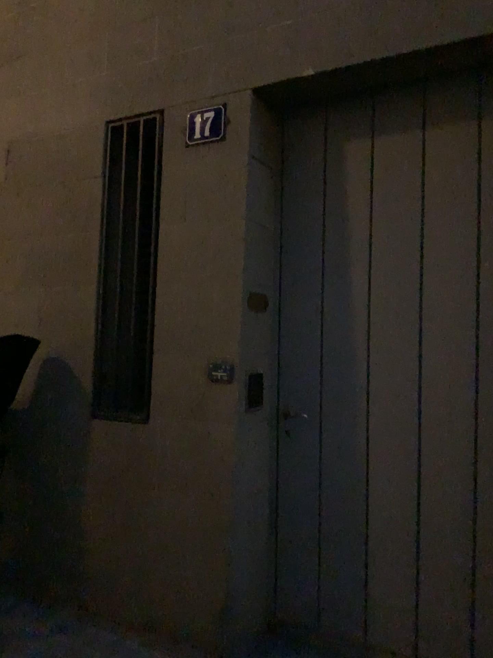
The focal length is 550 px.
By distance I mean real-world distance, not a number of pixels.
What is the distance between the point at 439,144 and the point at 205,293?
43.6 inches

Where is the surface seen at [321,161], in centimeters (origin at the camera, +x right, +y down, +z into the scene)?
(33, -70, 238)

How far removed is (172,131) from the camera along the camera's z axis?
8.14 feet

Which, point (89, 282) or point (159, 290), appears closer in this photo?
point (159, 290)

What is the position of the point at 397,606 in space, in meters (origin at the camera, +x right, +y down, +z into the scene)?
(0.61, 1.13, 2.18)

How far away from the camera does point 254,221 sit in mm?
2346

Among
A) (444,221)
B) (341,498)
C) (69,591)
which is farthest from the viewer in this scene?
(69,591)

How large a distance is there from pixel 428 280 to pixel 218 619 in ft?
5.22

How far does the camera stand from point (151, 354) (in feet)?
8.05

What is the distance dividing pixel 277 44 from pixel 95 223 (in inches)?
46.0

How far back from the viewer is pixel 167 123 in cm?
250

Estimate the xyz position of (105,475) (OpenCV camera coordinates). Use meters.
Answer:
(-0.65, 0.71, 2.53)

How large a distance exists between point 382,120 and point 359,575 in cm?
188

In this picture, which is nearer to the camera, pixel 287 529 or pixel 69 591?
pixel 287 529

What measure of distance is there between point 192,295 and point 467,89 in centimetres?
135

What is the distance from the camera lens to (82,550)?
2.58m

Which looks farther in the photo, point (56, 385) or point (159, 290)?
point (56, 385)

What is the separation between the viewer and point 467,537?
6.76ft

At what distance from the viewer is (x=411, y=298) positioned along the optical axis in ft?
7.17

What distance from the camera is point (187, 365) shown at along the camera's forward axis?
2.35 meters

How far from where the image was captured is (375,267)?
7.41 feet

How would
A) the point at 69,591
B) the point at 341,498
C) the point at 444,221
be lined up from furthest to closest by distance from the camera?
the point at 69,591 → the point at 341,498 → the point at 444,221

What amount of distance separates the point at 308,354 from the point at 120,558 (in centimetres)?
124
